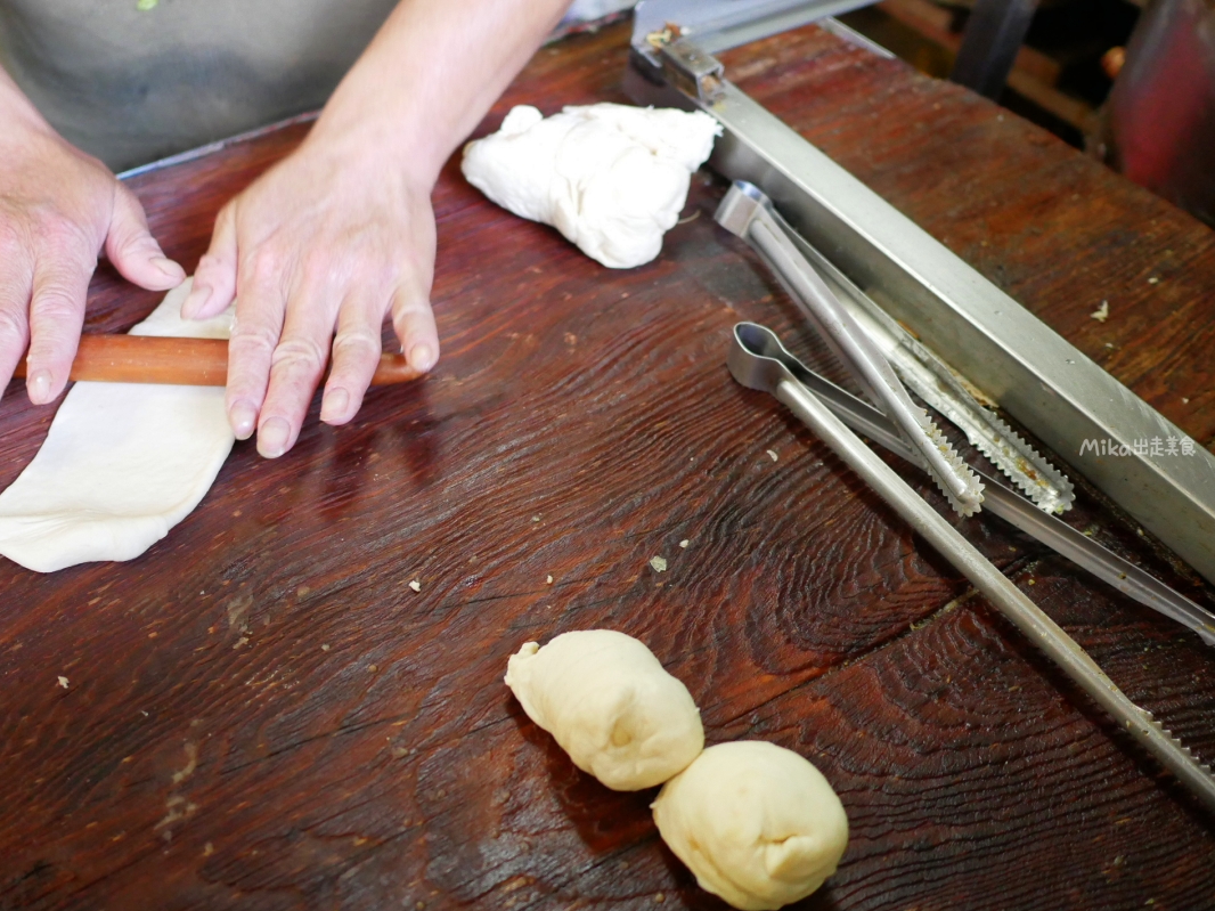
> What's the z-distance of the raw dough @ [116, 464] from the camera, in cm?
Maybe 49.4 centimeters.
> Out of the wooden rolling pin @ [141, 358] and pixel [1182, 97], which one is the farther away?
Pixel [1182, 97] is the farther one.
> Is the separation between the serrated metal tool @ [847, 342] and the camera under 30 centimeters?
No
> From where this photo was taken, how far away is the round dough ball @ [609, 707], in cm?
It's 38.6 centimeters away.
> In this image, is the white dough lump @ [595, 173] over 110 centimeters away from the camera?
No
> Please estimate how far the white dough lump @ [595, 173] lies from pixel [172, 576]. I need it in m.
roughly 0.313 meters
